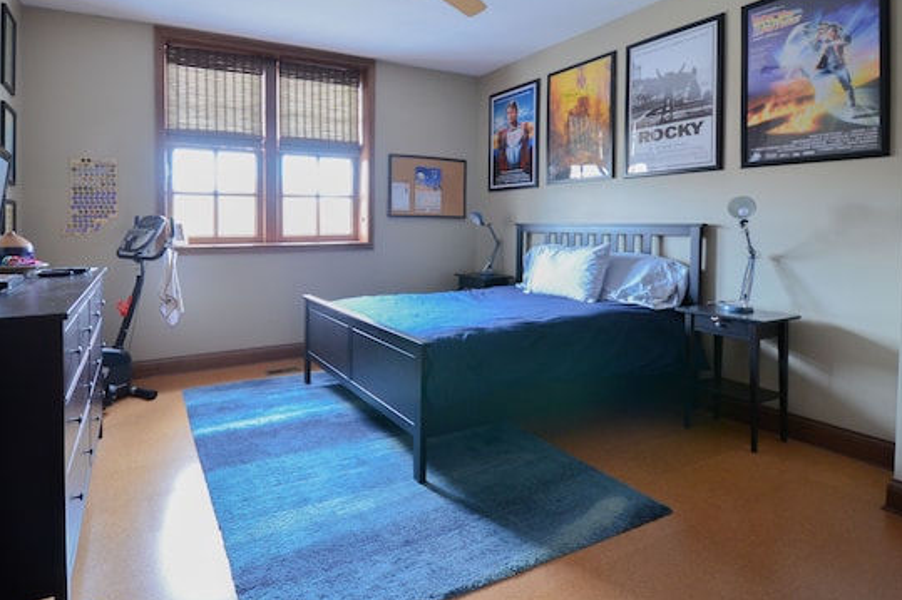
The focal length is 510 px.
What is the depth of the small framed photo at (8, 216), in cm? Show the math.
Edges: (8, 198), (7, 232)
Real size: about 22.0 cm
Size in pixels = sqrt((8 - 7)^2 + (232 - 198)^2) = 34 px
Distance = focal length * real size / size in pixels = 510 * 22.0 / 34 = 330.0 cm
